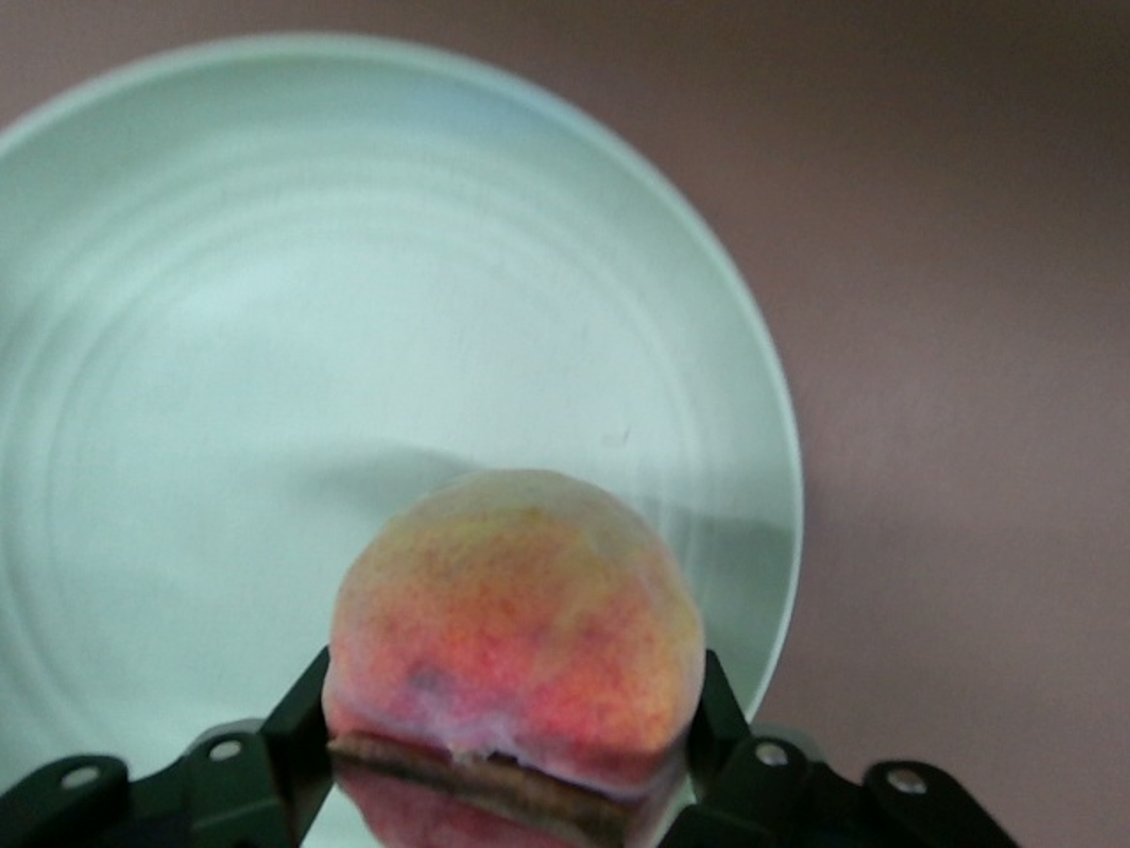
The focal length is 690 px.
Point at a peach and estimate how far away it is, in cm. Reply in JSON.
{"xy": [519, 645], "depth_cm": 10.7}
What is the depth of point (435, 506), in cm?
12.4
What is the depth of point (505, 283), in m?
0.193
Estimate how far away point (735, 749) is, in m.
0.112
